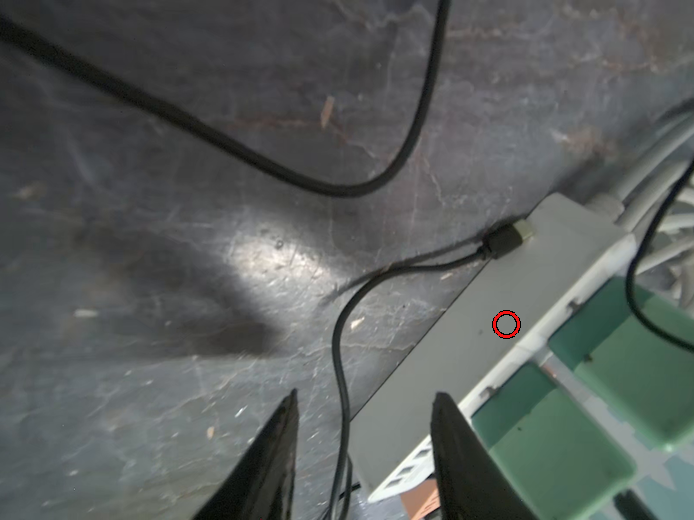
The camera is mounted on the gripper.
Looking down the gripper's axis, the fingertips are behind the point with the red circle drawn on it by 0.03 meters.
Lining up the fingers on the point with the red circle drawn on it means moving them 0.06 meters to the right and 0.01 meters up.
